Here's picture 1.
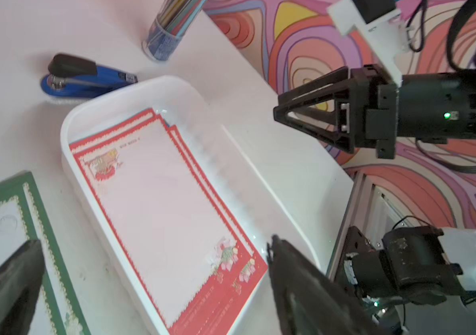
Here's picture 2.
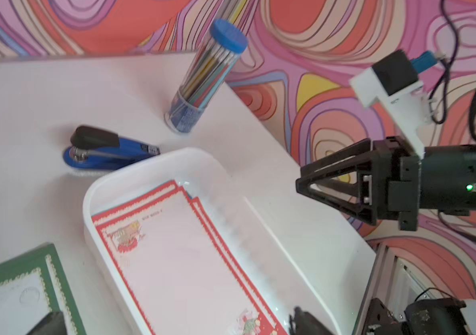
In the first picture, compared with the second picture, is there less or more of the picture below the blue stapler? More
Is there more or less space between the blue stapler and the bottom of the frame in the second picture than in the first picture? Less
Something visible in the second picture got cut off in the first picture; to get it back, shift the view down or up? Up
